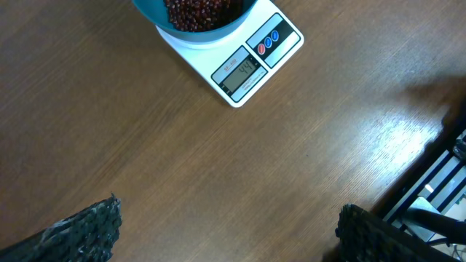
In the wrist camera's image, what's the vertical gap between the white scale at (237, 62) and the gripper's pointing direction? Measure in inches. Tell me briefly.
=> Just 0.4 in up.
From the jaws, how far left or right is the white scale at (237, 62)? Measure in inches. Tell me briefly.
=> Best guess: 0.2 in right.
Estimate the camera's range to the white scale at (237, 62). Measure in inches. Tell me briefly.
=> Depth: 13.7 in.
